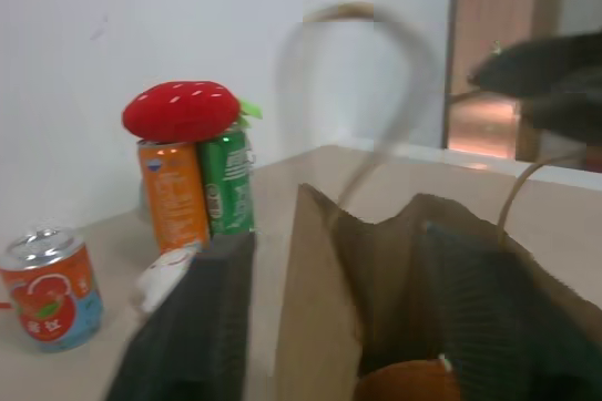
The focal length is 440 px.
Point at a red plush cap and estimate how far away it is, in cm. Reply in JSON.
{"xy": [183, 111], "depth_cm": 42.0}
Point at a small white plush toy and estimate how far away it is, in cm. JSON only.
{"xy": [163, 275], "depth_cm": 39.7}
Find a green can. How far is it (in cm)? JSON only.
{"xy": [225, 162], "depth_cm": 46.7}
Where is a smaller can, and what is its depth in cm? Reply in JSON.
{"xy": [44, 266], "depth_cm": 34.9}
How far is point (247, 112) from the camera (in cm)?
45.6
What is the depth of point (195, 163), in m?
0.455
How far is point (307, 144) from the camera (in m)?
0.890
